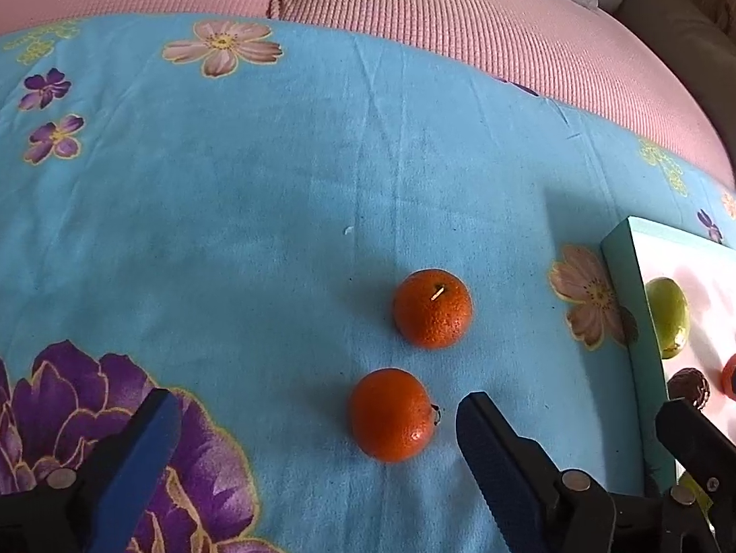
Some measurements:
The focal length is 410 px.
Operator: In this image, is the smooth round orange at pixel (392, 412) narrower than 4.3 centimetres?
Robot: yes
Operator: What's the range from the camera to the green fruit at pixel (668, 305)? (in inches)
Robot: approx. 6.8 inches
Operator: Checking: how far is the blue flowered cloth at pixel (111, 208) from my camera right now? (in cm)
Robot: approx. 19.2 centimetres
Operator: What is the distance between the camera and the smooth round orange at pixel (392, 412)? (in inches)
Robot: approx. 5.4 inches
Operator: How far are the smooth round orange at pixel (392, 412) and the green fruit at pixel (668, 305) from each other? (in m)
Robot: approx. 0.184 metres
